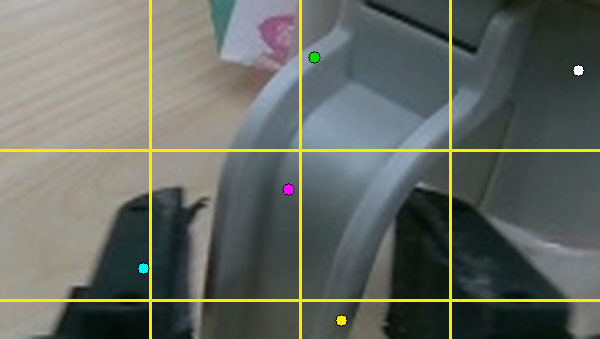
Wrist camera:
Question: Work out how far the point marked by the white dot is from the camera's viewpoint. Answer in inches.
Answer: The depth is 3.5 inches.

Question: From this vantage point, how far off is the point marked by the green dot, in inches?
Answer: About 3.7 inches from the camera.

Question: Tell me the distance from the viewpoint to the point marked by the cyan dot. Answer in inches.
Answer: Its depth is about 3.2 inches.

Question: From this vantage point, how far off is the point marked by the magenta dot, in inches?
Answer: It's 3.6 inches away.

